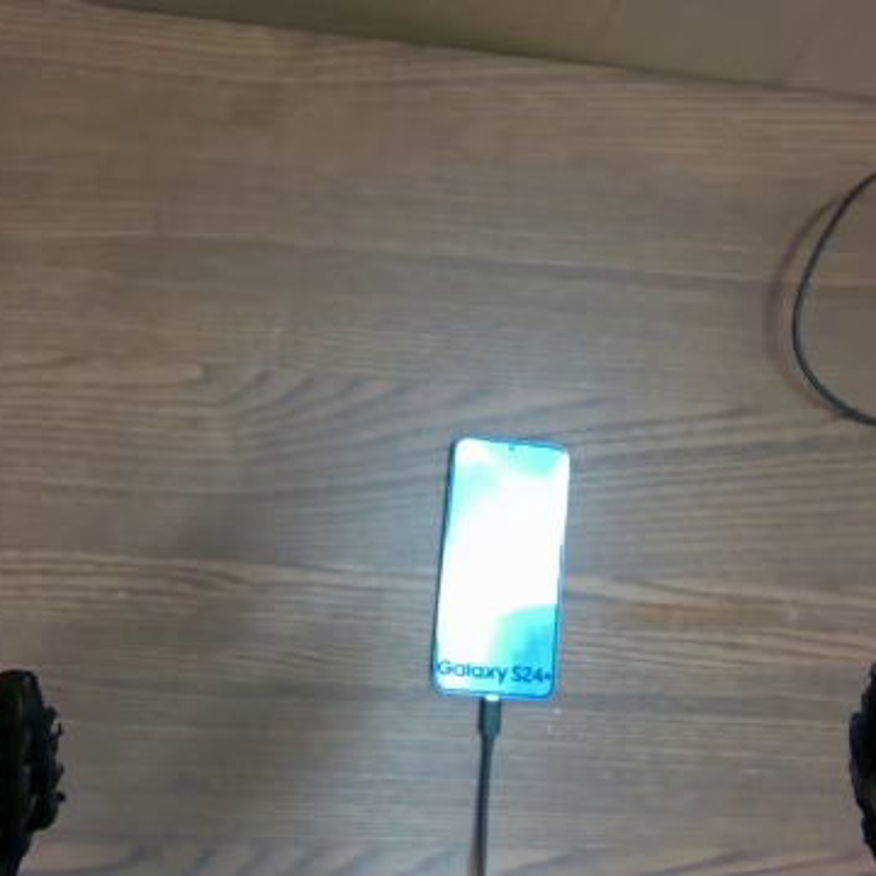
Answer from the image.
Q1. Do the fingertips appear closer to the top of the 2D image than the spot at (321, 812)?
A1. Yep.

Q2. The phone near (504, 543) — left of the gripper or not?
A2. Nope

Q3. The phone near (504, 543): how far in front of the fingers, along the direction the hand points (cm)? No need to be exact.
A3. That'd be 35 cm.

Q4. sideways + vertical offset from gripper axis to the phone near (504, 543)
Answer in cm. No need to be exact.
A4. It's 4 cm to the right and 20 cm down in the gripper's frame.

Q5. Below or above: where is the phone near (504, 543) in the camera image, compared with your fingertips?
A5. The phone near (504, 543) appears above the fingertips in the camera image.

